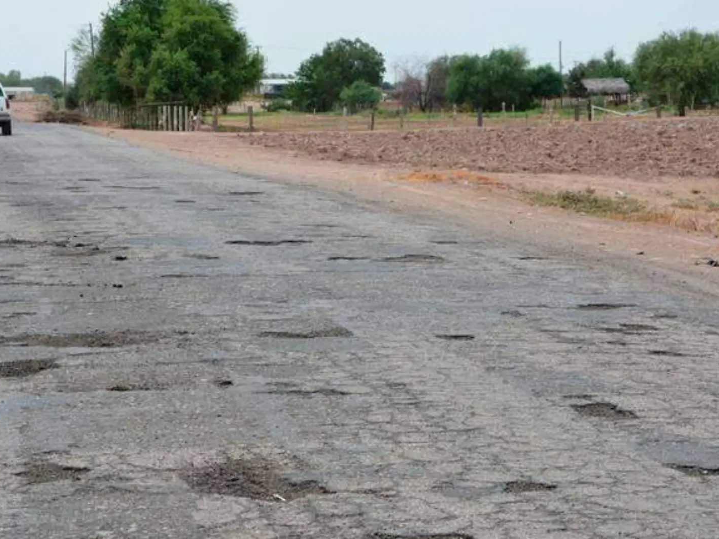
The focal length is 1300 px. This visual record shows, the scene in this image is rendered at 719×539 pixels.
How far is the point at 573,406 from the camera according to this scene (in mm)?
6942

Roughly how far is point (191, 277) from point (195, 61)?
200 feet

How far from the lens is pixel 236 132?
57973mm

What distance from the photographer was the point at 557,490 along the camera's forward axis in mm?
5475

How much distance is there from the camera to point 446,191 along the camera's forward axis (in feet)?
74.8

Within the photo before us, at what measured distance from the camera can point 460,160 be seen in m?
34.6

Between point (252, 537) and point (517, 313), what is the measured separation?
5.27 meters

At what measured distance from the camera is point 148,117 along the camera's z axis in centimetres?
7195

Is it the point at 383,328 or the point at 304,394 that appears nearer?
the point at 304,394

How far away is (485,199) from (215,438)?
15.6 metres

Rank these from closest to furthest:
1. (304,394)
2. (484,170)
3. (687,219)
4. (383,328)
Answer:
1. (304,394)
2. (383,328)
3. (687,219)
4. (484,170)

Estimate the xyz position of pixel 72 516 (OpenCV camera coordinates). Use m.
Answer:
(-1.13, 0.97, 5.13)

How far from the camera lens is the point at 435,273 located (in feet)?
39.0

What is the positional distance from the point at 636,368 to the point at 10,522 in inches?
166

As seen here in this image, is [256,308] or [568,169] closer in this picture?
[256,308]

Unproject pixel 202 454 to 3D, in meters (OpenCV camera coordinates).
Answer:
(-0.72, 0.85, 5.97)

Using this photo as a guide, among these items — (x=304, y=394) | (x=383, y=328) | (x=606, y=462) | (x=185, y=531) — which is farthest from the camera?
(x=383, y=328)

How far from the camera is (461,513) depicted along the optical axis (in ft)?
17.0

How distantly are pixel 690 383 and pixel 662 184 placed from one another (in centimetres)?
2149

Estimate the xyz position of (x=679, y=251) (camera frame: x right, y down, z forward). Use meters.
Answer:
(3.58, -0.21, 14.52)

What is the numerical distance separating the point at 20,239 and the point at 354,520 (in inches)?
382

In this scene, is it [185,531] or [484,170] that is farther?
[484,170]

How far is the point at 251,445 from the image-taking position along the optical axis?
20.1 ft
